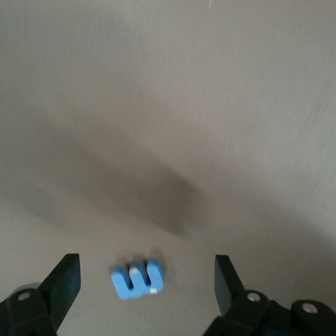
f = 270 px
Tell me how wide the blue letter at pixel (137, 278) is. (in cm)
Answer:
2.6 centimetres.
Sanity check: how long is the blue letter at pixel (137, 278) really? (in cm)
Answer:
3.8 centimetres.
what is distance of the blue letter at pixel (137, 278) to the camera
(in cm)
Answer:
19.6 centimetres.
